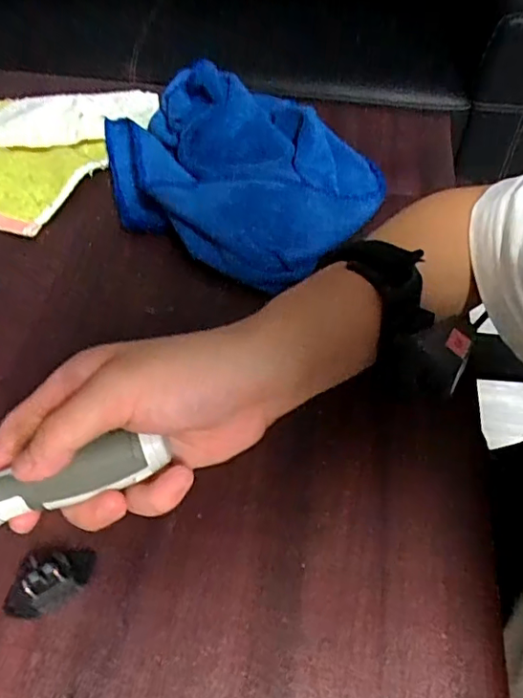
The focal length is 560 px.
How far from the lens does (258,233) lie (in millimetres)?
425

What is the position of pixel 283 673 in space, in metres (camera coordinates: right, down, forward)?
(0.011, 0.159, 0.277)

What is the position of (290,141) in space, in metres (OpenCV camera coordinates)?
(0.025, -0.184, 0.495)

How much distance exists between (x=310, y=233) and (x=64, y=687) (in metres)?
0.330

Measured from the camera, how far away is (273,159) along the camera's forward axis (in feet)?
1.567

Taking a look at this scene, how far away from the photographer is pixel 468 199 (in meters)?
0.362

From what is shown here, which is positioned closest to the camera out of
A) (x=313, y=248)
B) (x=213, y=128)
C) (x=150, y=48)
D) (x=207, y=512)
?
(x=207, y=512)

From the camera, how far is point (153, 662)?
0.915 ft

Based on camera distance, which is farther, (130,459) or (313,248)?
(313,248)

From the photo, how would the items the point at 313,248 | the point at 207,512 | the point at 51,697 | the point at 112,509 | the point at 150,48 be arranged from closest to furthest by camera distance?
the point at 112,509 → the point at 51,697 → the point at 207,512 → the point at 313,248 → the point at 150,48

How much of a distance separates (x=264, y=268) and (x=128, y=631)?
254 millimetres

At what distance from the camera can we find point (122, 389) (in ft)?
0.721

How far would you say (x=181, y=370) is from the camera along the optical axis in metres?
0.226

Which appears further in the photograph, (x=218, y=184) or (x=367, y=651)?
(x=218, y=184)

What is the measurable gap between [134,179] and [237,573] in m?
0.334

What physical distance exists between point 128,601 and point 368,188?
0.373 metres

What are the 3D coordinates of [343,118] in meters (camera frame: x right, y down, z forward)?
(0.085, -0.238, 0.574)

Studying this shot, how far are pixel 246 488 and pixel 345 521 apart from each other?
59 millimetres

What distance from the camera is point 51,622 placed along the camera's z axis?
28.9cm

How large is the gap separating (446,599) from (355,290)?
168 millimetres

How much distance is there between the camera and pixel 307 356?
0.825ft

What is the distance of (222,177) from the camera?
1.478 ft
